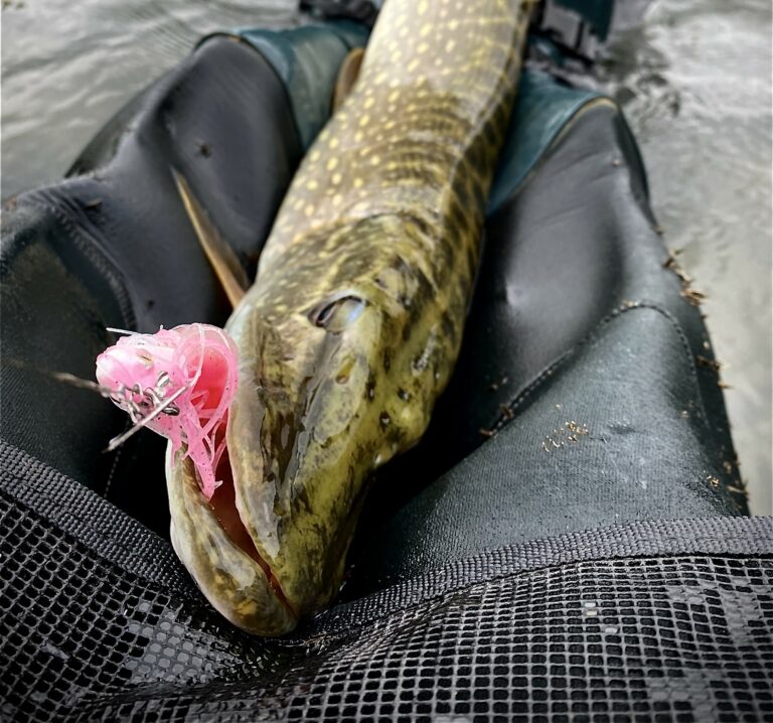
(1) How far back from the lens is the pink soft plastic lure at pixel 177,389?
Solution: 318 millimeters
